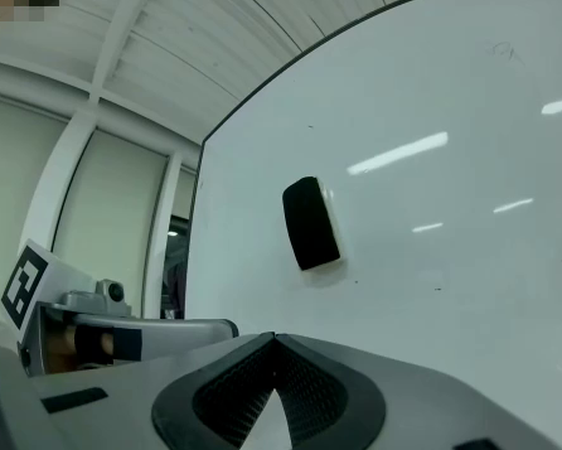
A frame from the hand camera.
### how much farther is the spot at (125, 92) compared to the spot at (272, 265)
Round it. Say it as you would aloud.
Eighty-seven centimetres.

### Is it the case that the spot at (355, 323) is closer to the camera than the spot at (211, 140)? Reply YES or NO.
YES.

### Of the spot at (252, 228) and the spot at (349, 305), which one is farther from the camera?
The spot at (252, 228).

### Tell me the distance from the viewpoint to the spot at (348, 266). Round it. Say it as you would aloud.
Twenty centimetres.

### How much is the distance from the spot at (211, 140) to the spot at (348, 266)? Round it. Say it as you would aloud.
Fifty-seven centimetres.

### what is distance between the spot at (272, 265) and the spot at (349, 305)
Round it. Say it as you would aloud.
Twelve centimetres.

### How much is the distance from the spot at (252, 228) to the spot at (125, 92)? Round it. Say it as you would aloud.
One hundred eighty-seven centimetres.

